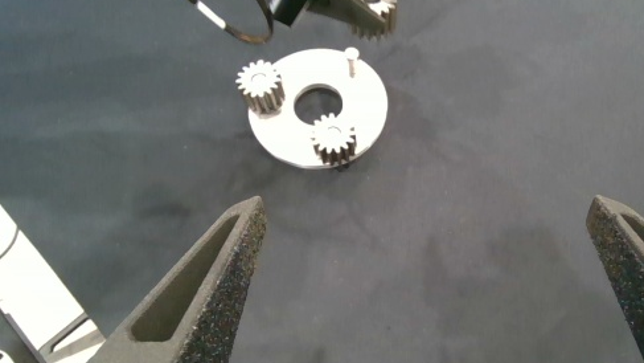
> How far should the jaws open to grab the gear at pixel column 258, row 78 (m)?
Around 0.040 m.
